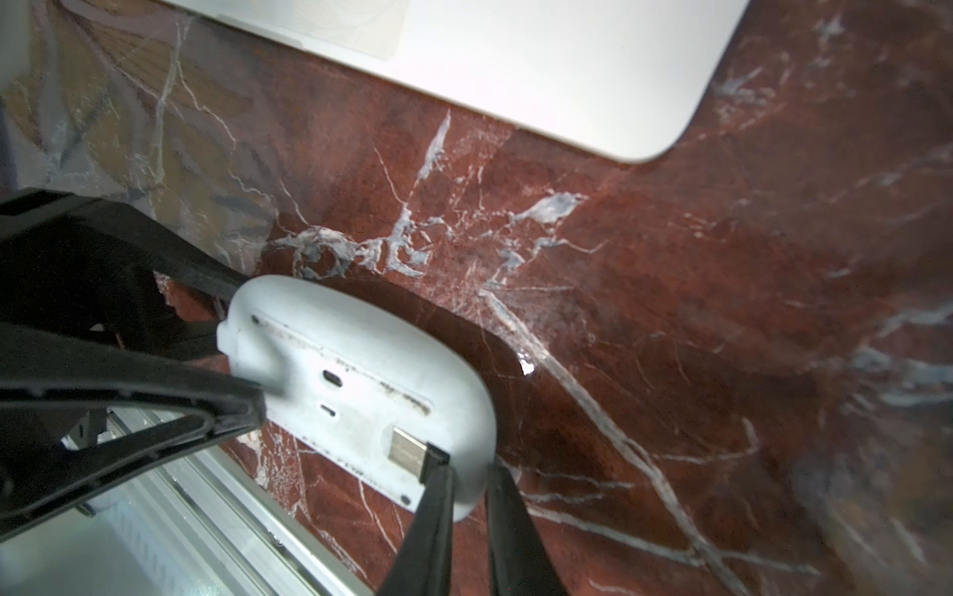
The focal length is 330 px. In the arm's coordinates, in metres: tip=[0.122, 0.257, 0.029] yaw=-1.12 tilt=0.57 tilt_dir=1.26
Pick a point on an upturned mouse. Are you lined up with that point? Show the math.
Upturned mouse: pixel (361, 362)
Spot straight below the gripper: (471, 482)
Offset right in the picture ~ -0.034 m
Offset up in the picture ~ 0.030 m
Picture right, in the arm's axes = (cos(yaw), sin(yaw)) = (cos(-1.12), sin(-1.12)) = (0.436, -0.900)
Picture up, in the arm's axes = (-sin(yaw), cos(yaw)) = (0.900, 0.436)
Move = offset right * picture right + offset up * picture up = -0.034 * (0.436, -0.900) + 0.030 * (0.900, 0.436) = (0.012, 0.044) m
Target = tip + move = (0.122, 0.257) + (0.012, 0.044) = (0.134, 0.301) m
Length of the move = sqrt(0.012**2 + 0.044**2) = 0.046 m
Lined up (within 0.02 m)? 0.046 >= 0.02, so no
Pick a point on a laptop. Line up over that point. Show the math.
Laptop: pixel (514, 67)
Spot straight below the gripper: (471, 482)
Offset right in the picture ~ 0.009 m
Offset up in the picture ~ 0.107 m
Picture right, in the arm's axes = (cos(yaw), sin(yaw)) = (cos(-1.12), sin(-1.12)) = (0.436, -0.900)
Picture up, in the arm's axes = (-sin(yaw), cos(yaw)) = (0.900, 0.436)
Move = offset right * picture right + offset up * picture up = 0.009 * (0.436, -0.900) + 0.107 * (0.900, 0.436) = (0.100, 0.039) m
Target = tip + move = (0.122, 0.257) + (0.100, 0.039) = (0.222, 0.296) m
Length of the move = sqrt(0.100**2 + 0.039**2) = 0.107 m
Already lined up (within 0.02 m)? 0.107 >= 0.02, so no
